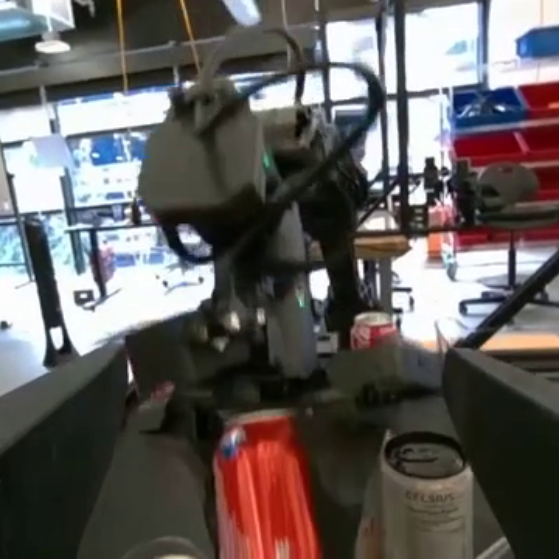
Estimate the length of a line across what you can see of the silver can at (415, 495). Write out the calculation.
Physical span ≈ 5.5 cm
Edge pixels: (382, 495), (472, 495)
Span in pixels = 472 − 382 = 90 px
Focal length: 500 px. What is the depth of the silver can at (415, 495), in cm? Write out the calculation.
Depth = focal length × physical span / span in pixels = 500 × 5.5 / 90 = 30.6 cm
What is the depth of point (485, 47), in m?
4.170
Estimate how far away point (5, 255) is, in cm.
470.0
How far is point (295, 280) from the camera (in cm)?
28.5
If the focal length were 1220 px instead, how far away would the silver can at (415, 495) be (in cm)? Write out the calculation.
Depth = focal length × physical span / span in pixels = 1220 × 5.5 / 90 = 74.6 cm
